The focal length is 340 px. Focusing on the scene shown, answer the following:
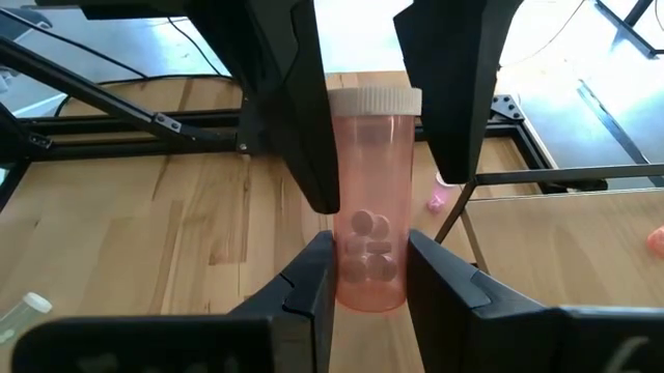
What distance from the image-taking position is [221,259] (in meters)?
0.40

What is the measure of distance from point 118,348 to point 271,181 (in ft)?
1.45

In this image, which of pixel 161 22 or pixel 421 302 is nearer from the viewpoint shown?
pixel 421 302

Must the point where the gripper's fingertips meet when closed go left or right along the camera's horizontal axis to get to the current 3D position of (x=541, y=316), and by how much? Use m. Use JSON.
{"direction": "right", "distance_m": 0.016}

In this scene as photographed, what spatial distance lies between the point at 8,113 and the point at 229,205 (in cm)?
30.4

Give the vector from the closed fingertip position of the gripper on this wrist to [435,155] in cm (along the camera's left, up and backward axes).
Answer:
(-2.2, 2.9, -0.3)

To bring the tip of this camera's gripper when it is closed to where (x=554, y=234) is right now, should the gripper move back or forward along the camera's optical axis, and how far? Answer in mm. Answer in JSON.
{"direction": "forward", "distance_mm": 155}

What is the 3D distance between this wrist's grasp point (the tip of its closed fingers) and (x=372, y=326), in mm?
283

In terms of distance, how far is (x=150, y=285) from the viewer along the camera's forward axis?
376 mm

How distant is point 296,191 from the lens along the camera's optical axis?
46.1 centimetres

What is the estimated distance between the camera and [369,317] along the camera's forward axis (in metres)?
0.36

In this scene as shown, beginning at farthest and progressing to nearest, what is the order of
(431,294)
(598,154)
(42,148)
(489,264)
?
(598,154), (42,148), (489,264), (431,294)

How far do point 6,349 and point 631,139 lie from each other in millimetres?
2407

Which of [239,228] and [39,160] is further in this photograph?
[39,160]

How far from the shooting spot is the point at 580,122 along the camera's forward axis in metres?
1.84

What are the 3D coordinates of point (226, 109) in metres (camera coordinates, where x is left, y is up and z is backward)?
(0.178, 0.122, -0.532)

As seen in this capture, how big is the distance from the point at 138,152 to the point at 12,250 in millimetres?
182

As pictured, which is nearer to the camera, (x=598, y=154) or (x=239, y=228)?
(x=239, y=228)

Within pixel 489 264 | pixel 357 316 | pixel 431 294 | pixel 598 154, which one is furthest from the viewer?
pixel 598 154

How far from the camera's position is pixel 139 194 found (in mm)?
450

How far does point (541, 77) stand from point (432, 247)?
2.46m

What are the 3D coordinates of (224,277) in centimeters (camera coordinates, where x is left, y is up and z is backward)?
(13.1, -10.5, -38.5)

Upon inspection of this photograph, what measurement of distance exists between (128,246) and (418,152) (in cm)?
41.1

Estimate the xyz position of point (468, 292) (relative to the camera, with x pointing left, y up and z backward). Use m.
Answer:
(-0.026, -0.021, -0.066)

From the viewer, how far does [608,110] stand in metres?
1.91

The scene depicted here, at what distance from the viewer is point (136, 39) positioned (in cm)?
67.0

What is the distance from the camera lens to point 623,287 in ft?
0.80
